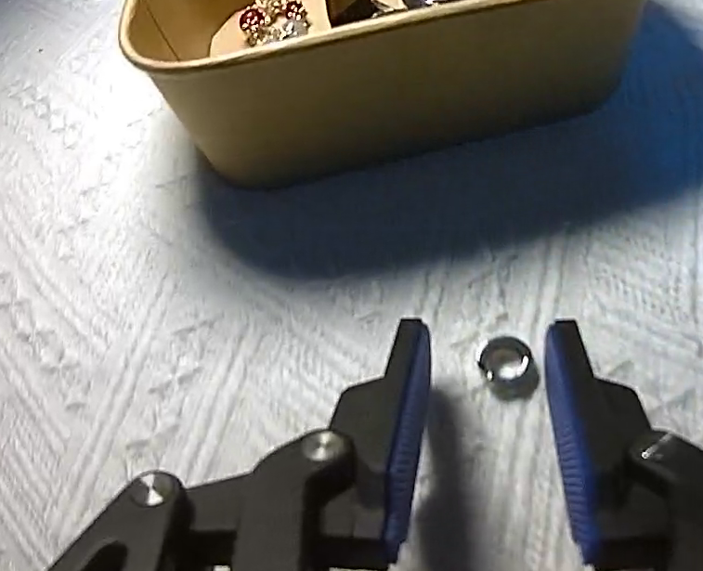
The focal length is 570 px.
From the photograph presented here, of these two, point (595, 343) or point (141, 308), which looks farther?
point (141, 308)

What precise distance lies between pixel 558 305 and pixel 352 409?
0.068 meters

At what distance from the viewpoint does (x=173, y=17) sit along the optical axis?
0.592 feet

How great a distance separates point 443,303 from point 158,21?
0.128 metres

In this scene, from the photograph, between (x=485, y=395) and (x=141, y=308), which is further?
(x=141, y=308)

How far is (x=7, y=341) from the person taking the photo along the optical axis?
168 mm

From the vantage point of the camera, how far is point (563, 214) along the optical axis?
150mm

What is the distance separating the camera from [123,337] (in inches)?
6.29

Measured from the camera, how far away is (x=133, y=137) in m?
0.203

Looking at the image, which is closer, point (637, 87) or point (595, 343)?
point (595, 343)

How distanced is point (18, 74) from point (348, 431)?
270 mm

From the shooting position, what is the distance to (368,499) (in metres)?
0.078

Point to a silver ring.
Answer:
(505, 367)

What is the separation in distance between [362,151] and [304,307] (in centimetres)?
4.9

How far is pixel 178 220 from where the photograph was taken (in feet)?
0.582

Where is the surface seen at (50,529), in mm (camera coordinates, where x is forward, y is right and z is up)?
(134, -88, -70)

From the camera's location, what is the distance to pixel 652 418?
11.9cm

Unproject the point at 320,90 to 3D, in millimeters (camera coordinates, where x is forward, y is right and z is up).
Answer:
(137, -9, 48)
